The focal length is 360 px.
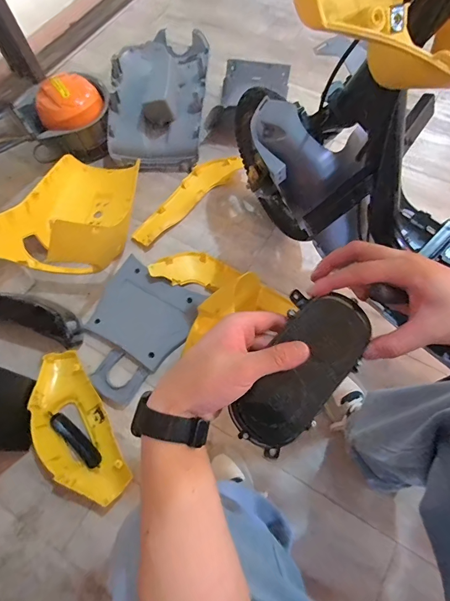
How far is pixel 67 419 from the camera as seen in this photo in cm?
86.5

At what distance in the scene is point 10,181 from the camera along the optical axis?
123.9 cm

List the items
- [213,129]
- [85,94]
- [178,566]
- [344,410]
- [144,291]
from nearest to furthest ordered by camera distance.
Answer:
[178,566] → [344,410] → [144,291] → [85,94] → [213,129]

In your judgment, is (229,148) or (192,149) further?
(229,148)

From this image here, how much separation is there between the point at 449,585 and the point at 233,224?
91.1cm

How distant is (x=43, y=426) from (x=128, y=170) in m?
0.801

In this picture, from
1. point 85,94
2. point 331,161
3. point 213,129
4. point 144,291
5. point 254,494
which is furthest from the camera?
point 213,129

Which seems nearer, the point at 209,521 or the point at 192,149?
the point at 209,521

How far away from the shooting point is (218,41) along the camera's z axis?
1479 millimetres

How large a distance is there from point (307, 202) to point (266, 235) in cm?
44.6

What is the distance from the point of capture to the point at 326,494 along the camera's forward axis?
0.793 m

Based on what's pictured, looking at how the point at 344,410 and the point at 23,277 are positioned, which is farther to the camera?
the point at 23,277

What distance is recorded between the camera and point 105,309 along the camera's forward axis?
3.189 feet

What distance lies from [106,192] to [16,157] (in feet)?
1.159

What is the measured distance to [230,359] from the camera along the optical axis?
0.290m

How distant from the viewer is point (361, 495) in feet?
2.583

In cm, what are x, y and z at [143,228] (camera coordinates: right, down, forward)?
(-24.8, -21.8, 108.2)

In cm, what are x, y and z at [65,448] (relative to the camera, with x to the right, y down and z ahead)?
(-37.5, 34.8, 83.6)

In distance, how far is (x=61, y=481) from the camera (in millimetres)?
776

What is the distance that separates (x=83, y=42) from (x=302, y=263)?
1482mm

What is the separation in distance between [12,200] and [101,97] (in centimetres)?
48.0

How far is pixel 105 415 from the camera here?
868 millimetres

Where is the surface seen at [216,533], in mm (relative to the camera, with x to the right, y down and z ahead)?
(-7, 183, 279)
